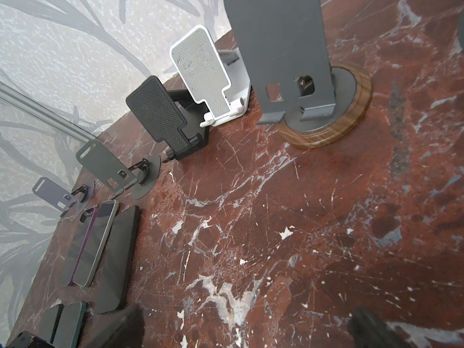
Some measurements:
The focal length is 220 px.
<question>How far are the gripper fingertips from the black phone at x=72, y=314? Roughly is fine.</question>
<answer>About 15 inches from the black phone at x=72, y=314.</answer>
<question>How far are the gripper fingertips from the grey phone stand at x=123, y=182? Roughly is fine.</question>
<answer>About 13 inches from the grey phone stand at x=123, y=182.</answer>
